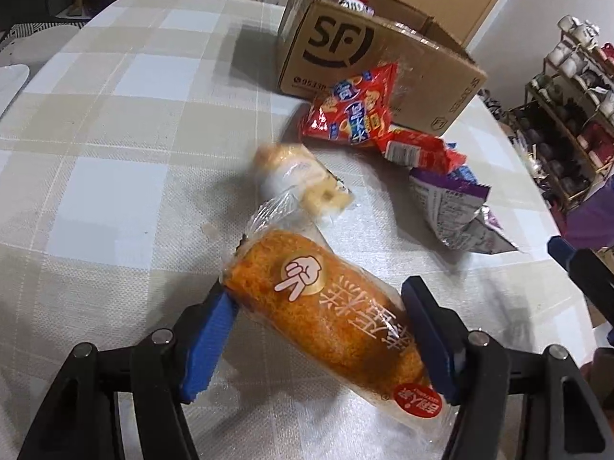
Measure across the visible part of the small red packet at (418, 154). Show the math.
Real size ≈ 3.1 cm
Edges: (415, 168), (424, 134)
Size in the image = √((424 - 415)² + (168 - 134)²) = 35 px
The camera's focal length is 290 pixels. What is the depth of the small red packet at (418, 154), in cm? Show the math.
Depth = focal length · real size / size in the image = 290 · 3.1 / 35 = 25.7 cm
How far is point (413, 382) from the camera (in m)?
0.088
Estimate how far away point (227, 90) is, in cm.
27.0
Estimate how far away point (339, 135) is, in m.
0.252
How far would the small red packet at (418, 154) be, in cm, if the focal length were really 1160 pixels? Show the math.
Depth = focal length · real size / size in the image = 1160 · 3.1 / 35 = 102.7 cm
